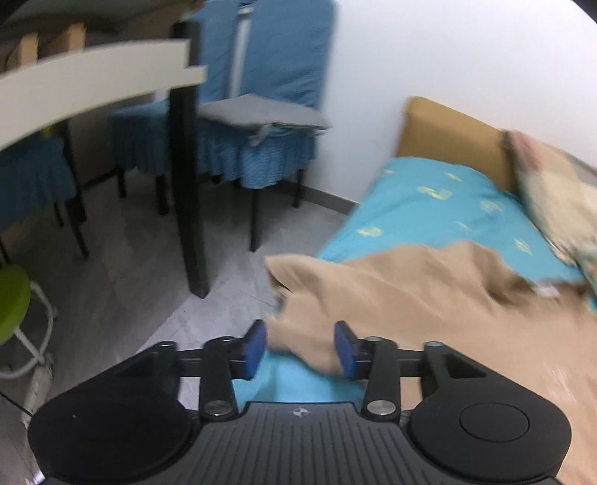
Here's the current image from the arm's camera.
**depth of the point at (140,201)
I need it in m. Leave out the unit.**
1.073

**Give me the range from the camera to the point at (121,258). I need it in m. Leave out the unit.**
0.807

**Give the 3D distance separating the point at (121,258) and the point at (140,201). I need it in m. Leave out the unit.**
0.383

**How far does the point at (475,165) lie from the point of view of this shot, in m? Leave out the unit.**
0.693

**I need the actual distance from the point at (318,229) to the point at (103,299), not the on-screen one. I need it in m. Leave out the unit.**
0.803

